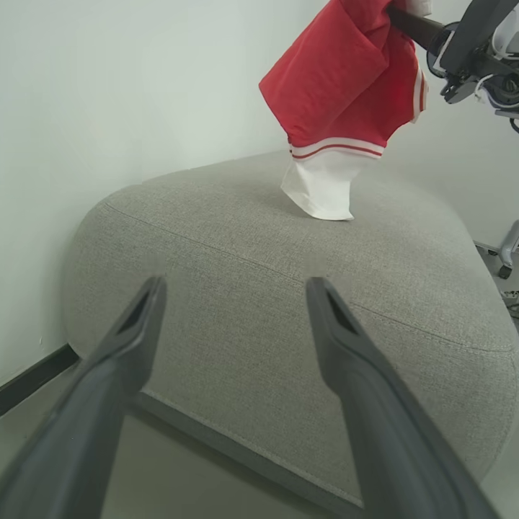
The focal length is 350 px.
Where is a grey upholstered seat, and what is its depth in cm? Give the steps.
Position in the image: (277, 303)
Opposite edges: (99, 202), (514, 425)
Size in the image = sqrt((514 - 99)**2 + (425 - 202)**2) = 471 px
Actual size ~ 51.6 cm
Distance = focal length * actual size / size in the image = 350 * 51.6 / 471 = 38.3 cm
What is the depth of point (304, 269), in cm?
36.9
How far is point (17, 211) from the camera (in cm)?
40.7
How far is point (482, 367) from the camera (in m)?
0.324
